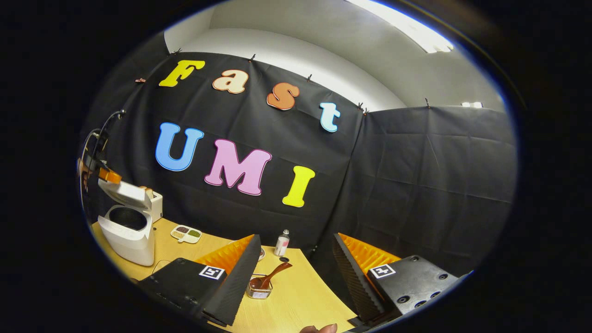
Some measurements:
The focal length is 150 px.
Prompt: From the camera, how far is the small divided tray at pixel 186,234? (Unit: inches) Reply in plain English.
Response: The distance between the lens and the small divided tray at pixel 186,234 is 21.8 in.

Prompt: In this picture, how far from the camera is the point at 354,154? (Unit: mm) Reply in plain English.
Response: From the viewpoint of this photo, the point at 354,154 is 1181 mm away.

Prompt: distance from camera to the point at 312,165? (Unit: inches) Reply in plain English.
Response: The point at 312,165 lies at roughly 40.4 in from the camera.

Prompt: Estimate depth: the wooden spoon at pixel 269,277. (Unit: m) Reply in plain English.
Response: The wooden spoon at pixel 269,277 appears at a camera distance of 0.374 m.

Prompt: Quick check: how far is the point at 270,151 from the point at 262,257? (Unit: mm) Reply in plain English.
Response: The distance separating the point at 270,151 and the point at 262,257 is roughly 708 mm.

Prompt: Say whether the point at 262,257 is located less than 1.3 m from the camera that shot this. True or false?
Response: True

